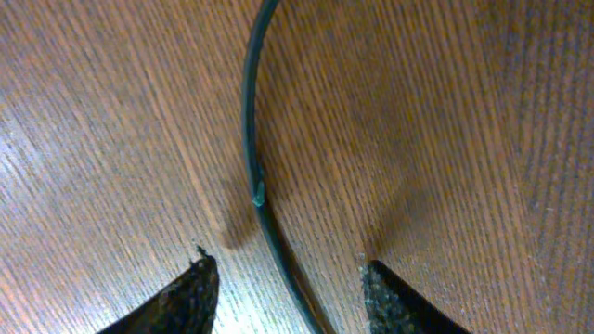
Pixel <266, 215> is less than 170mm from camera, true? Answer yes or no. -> Yes.
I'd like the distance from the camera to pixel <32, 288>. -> 116mm.
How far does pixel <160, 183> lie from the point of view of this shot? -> 102mm.
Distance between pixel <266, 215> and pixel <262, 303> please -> 35mm.
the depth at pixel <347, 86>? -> 90mm.
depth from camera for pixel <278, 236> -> 103mm.
